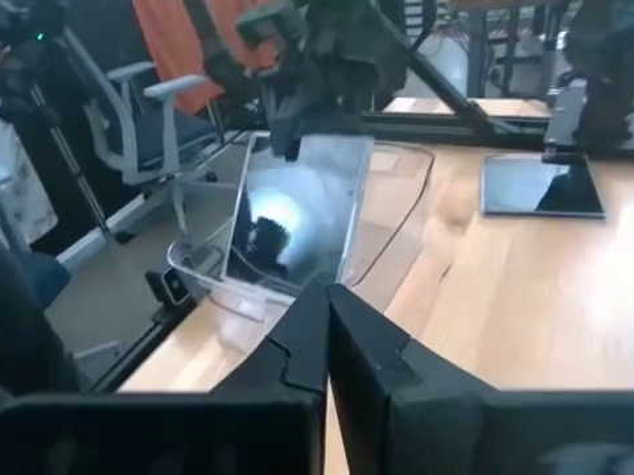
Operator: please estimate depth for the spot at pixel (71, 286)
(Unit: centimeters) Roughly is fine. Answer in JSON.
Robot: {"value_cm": 196}
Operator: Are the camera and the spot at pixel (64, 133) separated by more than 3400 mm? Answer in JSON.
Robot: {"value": false}
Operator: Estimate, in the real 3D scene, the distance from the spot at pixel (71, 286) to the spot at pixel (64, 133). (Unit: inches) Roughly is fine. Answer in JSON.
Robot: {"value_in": 30}
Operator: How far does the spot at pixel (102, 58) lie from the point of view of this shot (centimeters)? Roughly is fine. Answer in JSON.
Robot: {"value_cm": 207}
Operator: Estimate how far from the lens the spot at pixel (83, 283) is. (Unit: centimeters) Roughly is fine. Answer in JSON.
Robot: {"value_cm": 196}
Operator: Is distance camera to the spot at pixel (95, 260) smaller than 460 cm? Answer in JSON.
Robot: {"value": true}
